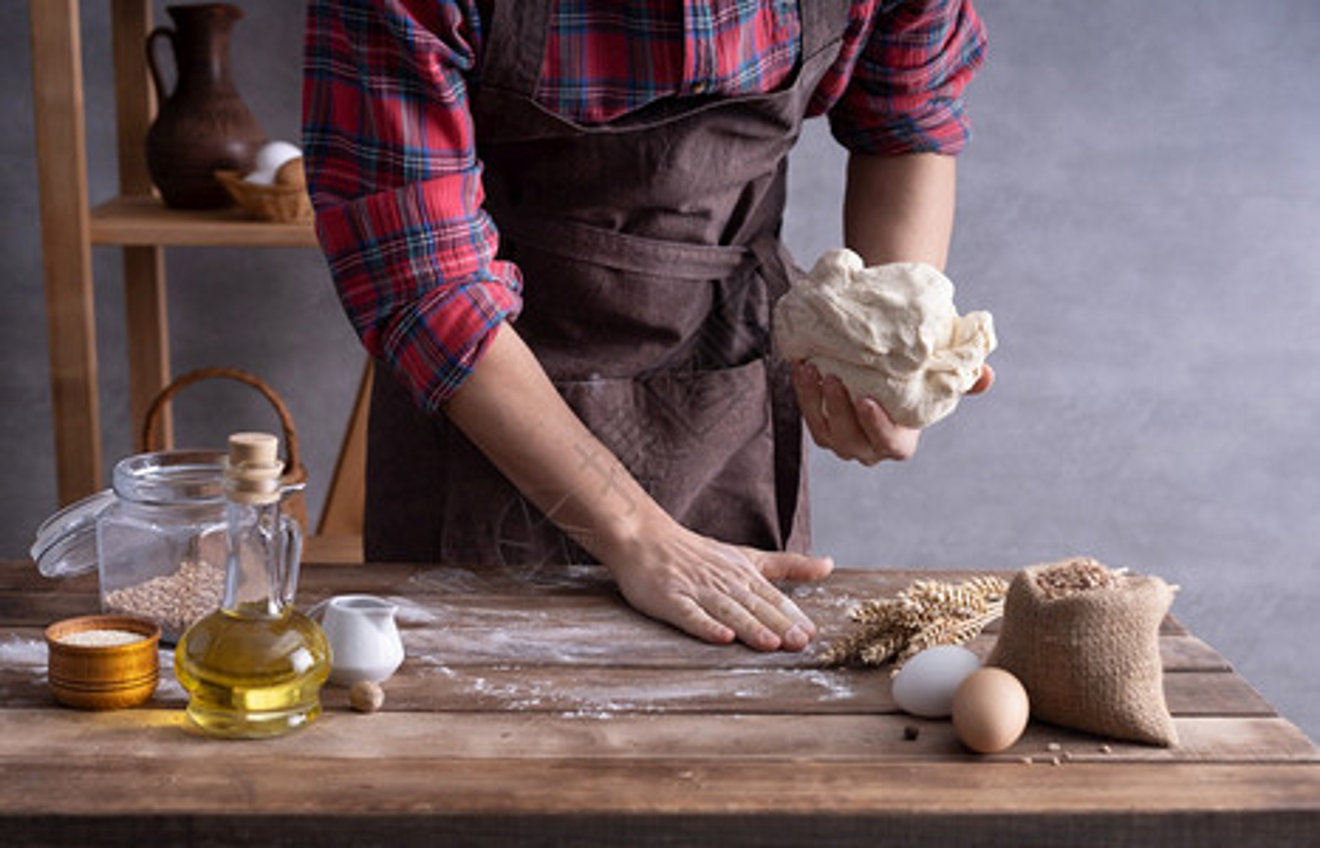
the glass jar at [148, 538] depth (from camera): 1.5 m
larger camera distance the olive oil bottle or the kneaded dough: the kneaded dough
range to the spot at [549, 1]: 1.6 m
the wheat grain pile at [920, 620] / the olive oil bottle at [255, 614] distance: 0.4 m
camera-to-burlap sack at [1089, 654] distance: 1.4 m
